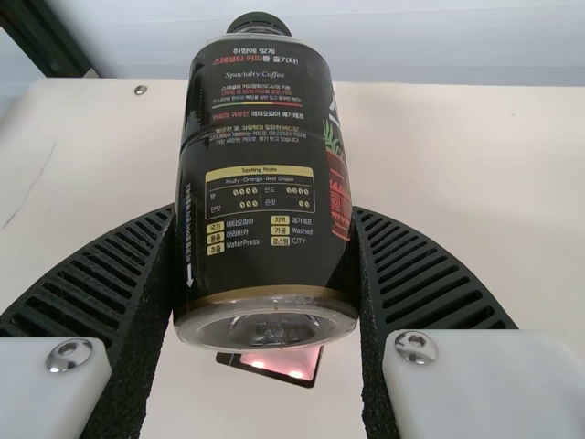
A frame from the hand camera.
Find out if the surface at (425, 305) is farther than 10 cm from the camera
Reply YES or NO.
NO
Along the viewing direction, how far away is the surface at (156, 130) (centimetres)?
33.1 cm
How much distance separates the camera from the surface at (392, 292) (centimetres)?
8.3 cm
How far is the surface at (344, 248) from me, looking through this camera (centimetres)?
10.3 cm
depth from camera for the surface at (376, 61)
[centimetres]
34.5 cm
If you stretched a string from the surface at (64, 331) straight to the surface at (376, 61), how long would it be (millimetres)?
347 mm
